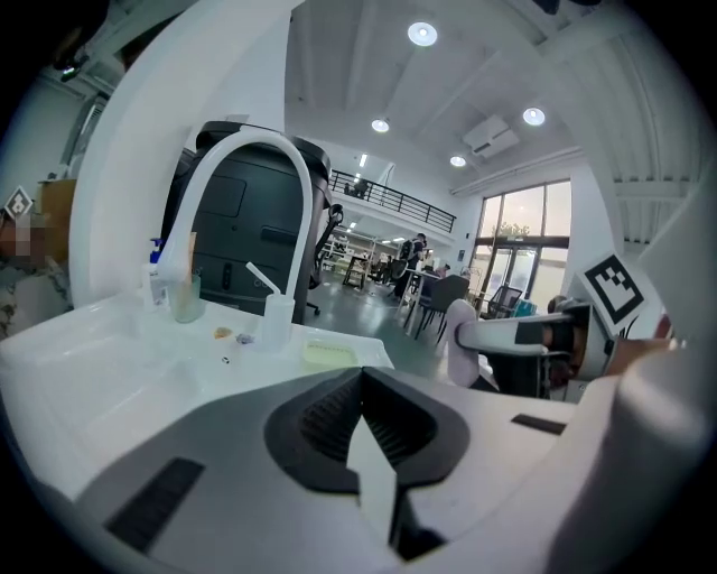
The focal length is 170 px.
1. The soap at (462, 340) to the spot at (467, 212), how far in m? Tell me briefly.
About 7.5 m.
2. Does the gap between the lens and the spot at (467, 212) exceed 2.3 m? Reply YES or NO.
YES
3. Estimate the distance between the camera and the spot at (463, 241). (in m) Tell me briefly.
Looks like 5.9 m.
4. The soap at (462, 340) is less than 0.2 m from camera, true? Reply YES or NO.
YES
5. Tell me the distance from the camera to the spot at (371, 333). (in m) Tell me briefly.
Roughly 1.7 m from the viewpoint.
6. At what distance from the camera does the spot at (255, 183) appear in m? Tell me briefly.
Close to 0.4 m.
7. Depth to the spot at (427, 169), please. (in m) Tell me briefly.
Roughly 5.0 m.
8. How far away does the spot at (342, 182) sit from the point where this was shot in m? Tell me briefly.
Somewhere near 5.3 m.
